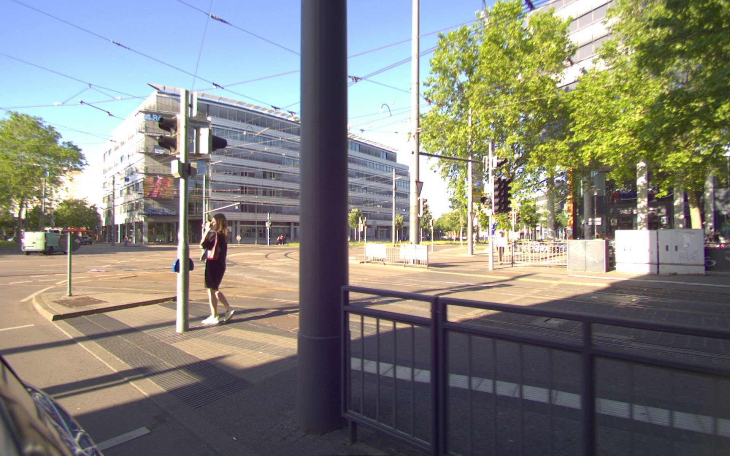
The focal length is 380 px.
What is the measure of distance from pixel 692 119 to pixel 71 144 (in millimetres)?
76632

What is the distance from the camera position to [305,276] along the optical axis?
46.2 ft

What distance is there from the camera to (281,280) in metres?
12.5

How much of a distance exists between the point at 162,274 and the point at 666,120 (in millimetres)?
18208

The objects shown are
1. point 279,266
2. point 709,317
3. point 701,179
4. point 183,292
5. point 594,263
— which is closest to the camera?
point 709,317

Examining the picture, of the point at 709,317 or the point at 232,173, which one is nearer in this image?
the point at 709,317

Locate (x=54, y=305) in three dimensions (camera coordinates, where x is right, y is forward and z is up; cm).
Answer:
(-592, 737, -149)

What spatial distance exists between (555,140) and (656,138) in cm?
2321

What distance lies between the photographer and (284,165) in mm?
76757

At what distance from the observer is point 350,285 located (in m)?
11.1

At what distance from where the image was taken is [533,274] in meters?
13.2

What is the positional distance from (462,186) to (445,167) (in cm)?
579

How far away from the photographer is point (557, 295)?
9.24 meters

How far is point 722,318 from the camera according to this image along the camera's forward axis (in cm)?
637

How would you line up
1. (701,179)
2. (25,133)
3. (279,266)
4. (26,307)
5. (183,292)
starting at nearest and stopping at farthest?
(26,307)
(183,292)
(279,266)
(701,179)
(25,133)

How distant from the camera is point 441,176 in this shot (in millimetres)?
37493

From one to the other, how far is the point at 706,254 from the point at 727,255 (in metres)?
0.78

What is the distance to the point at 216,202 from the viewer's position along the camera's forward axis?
6717 centimetres

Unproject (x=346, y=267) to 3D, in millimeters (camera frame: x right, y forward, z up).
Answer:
(-616, 17986, -1895)

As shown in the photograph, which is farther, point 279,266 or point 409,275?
point 279,266

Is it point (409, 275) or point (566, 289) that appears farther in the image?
point (409, 275)

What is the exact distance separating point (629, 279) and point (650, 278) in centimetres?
86

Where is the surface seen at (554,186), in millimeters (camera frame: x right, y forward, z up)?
(16907, 32934, 3377)
